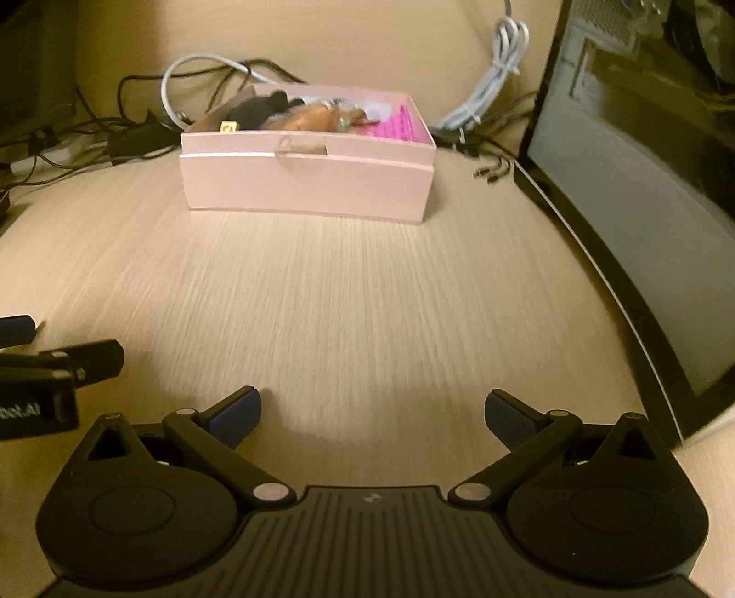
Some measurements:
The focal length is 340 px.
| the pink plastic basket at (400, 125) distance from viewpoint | 25.3 cm |
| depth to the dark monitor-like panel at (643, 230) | 18.9 cm |
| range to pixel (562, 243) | 29.7 cm |
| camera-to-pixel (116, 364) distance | 14.1 cm |
